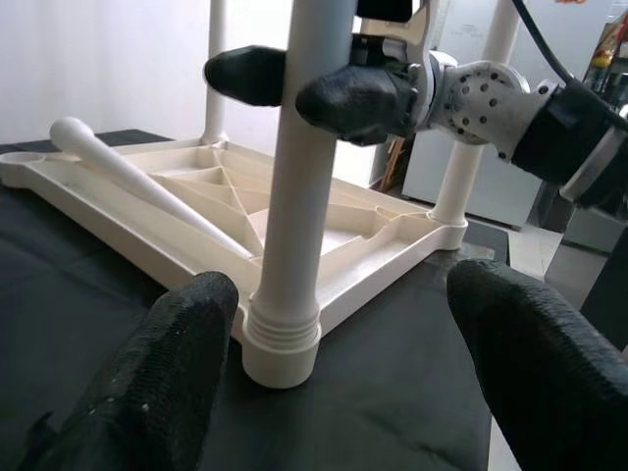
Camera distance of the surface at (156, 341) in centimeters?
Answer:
6.6
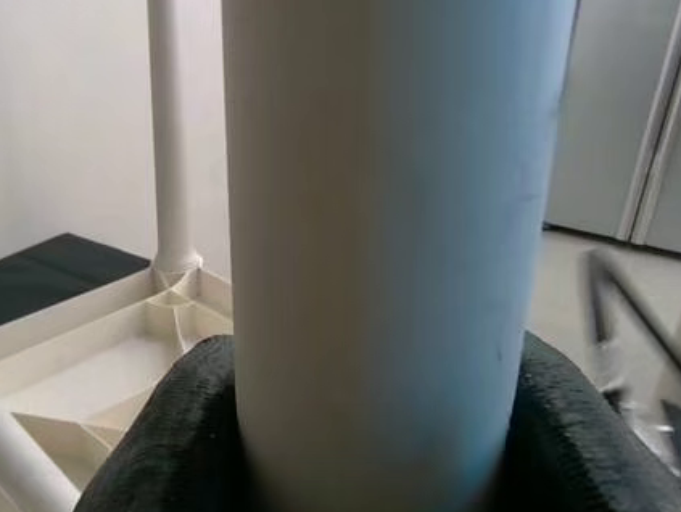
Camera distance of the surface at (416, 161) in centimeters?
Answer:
5.4
